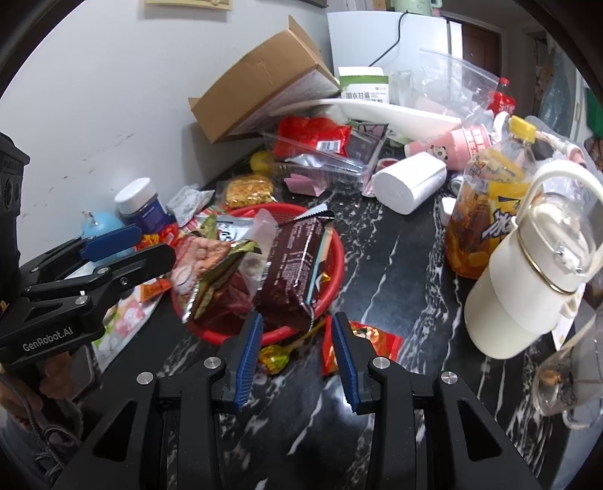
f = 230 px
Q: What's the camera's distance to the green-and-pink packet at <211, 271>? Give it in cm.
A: approximately 16.2 centimeters
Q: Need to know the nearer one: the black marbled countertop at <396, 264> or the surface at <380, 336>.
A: the surface at <380, 336>
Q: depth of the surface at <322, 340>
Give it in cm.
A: approximately 21.9 centimeters
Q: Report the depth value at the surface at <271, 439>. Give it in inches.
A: approximately 6.2 inches
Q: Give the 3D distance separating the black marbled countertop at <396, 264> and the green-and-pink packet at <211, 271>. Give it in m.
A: approximately 0.215 meters
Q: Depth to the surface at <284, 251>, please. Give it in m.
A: approximately 0.194 meters
